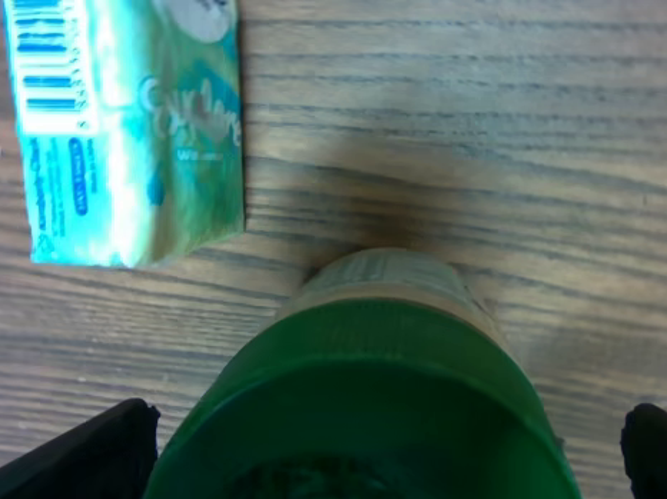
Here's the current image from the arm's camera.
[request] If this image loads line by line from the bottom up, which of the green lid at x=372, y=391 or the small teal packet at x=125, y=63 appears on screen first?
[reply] the green lid
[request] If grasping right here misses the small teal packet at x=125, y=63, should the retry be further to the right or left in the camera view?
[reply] left
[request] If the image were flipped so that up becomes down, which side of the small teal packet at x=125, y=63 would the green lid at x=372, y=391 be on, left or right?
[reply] right
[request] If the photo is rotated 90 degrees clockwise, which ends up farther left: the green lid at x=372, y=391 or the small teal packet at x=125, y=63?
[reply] the green lid
